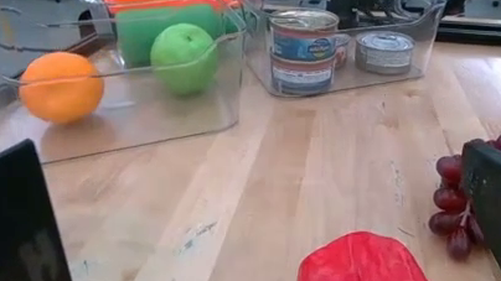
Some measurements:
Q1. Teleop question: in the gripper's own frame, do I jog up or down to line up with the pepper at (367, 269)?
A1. You'd move down.

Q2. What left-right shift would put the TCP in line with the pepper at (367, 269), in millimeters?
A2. Roughly 19 mm right for the pepper at (367, 269).

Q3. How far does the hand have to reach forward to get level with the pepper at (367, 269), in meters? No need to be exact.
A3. I'd say 0.06 m.

